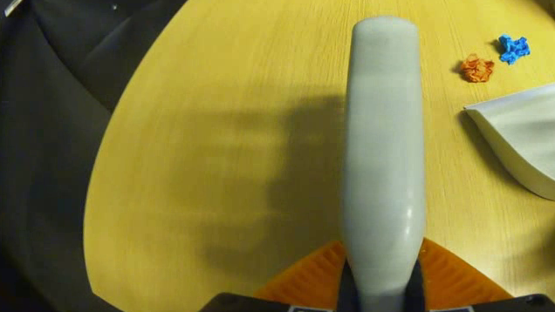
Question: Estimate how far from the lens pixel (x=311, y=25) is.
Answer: approx. 28.5 centimeters

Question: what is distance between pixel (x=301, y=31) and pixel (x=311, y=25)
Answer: approx. 1.6 centimeters

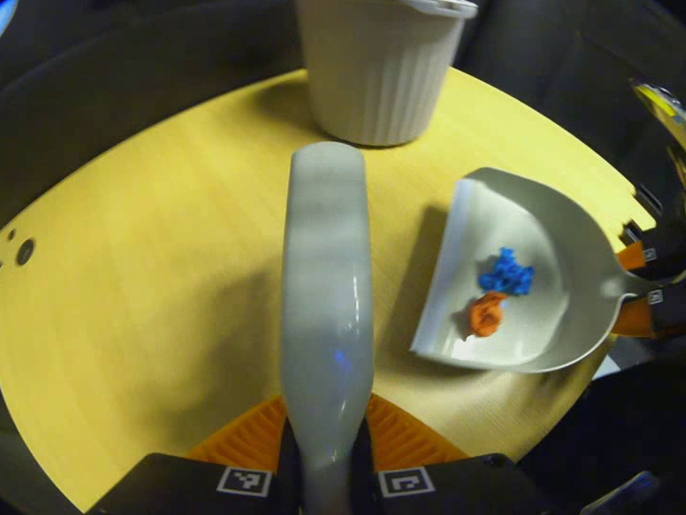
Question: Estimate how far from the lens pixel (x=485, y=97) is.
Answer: approx. 42.7 centimeters

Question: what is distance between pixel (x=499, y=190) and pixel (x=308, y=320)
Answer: approx. 25.7 centimeters

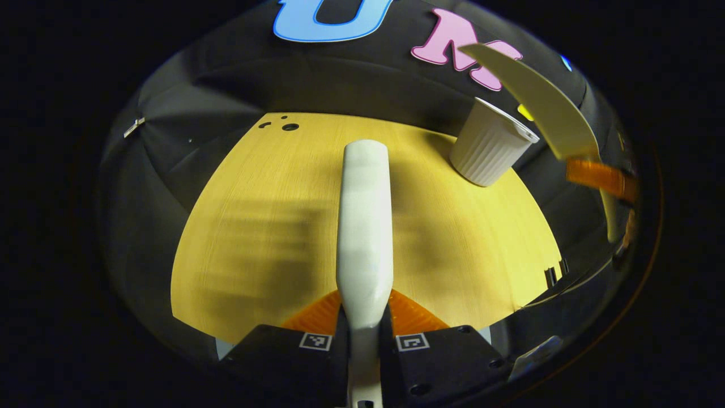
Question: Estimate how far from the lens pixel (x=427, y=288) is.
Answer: approx. 23.7 centimeters

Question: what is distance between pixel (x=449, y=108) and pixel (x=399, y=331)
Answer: approx. 65.3 centimeters

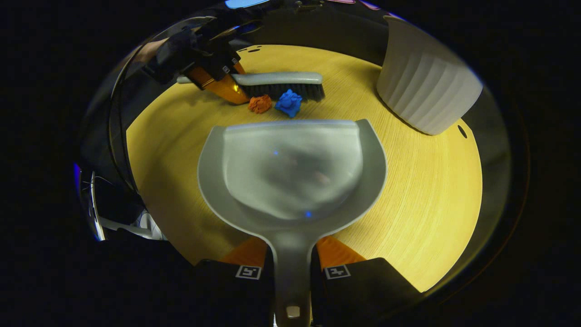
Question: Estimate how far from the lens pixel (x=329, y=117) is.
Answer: approx. 20.6 centimeters

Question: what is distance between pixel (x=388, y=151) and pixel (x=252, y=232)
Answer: approx. 21.0 centimeters

